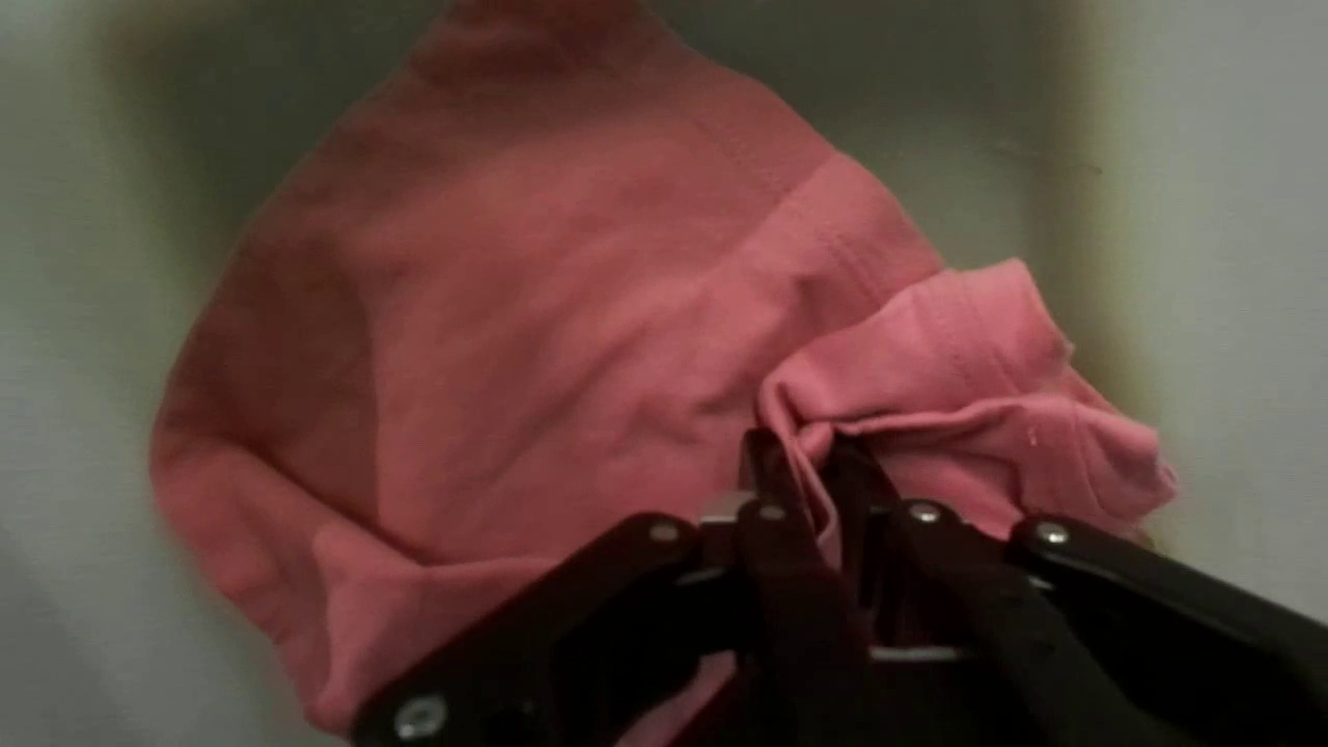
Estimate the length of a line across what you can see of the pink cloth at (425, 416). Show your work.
Real span ≈ 16.7 cm
Opposite edges: (239, 607), (751, 82)
Span in the image = √((751 - 239)² + (607 - 82)²) = 733 px
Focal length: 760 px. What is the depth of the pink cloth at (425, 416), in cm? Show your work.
Depth = focal length · real span / span in the image = 760 · 16.7 / 733 = 17.3 cm
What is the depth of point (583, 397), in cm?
17.1
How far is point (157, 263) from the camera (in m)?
0.183
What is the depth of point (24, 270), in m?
0.164
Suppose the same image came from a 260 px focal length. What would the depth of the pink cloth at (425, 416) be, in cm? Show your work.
Depth = focal length · real span / span in the image = 260 · 16.7 / 733 = 5.9 cm
